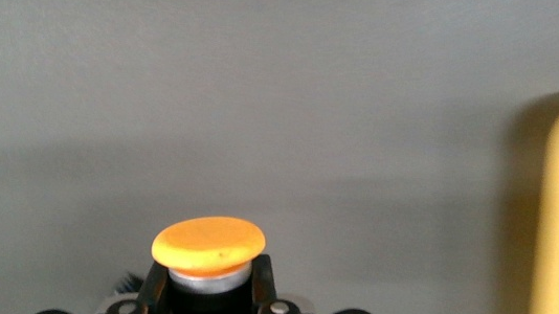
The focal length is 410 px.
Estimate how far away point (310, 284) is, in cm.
31.6
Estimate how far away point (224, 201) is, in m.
0.31
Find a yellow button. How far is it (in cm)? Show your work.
Pixel: (213, 246)
Opposite edges: (152, 247), (264, 247)
Size in pixels = 264 - 152 = 112 px
True size ~ 3.8 cm
Distance from the camera = focal length * true size / size in pixels = 410 * 3.8 / 112 = 13.9 cm
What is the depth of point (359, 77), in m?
0.28
